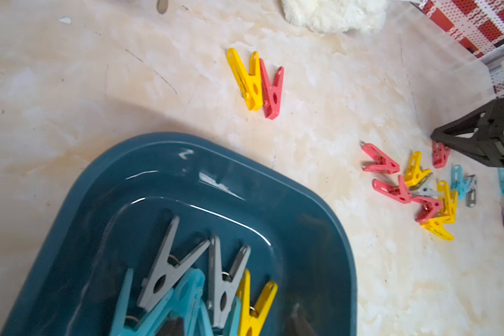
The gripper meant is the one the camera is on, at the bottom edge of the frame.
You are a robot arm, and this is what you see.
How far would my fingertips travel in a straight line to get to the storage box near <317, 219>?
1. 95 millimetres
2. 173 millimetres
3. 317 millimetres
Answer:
1. 95 millimetres
